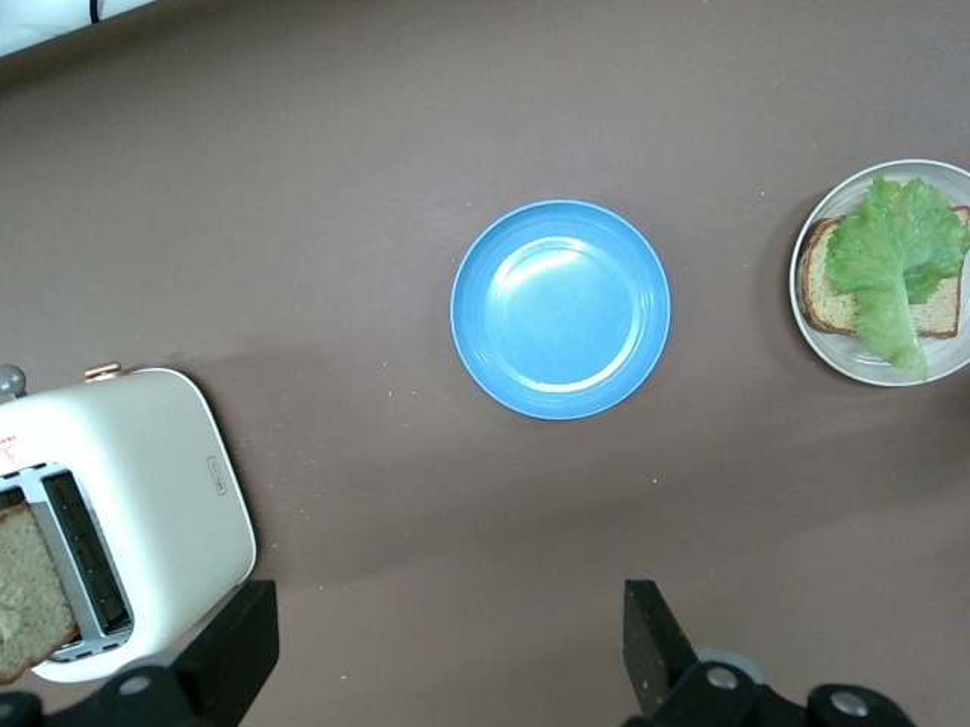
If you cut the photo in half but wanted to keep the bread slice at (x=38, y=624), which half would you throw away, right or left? right
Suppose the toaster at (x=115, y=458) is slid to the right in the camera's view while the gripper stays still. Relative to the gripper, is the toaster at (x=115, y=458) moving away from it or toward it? toward it
